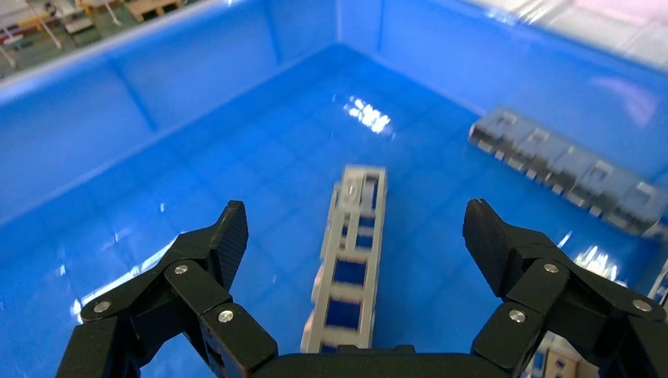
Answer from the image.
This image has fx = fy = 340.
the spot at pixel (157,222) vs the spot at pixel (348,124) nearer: The spot at pixel (157,222).
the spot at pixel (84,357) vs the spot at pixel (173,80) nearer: The spot at pixel (84,357).
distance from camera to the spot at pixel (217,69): 29 cm.
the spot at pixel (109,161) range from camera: 27 cm.
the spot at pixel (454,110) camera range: 28 cm.
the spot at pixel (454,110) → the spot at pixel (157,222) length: 24 cm.
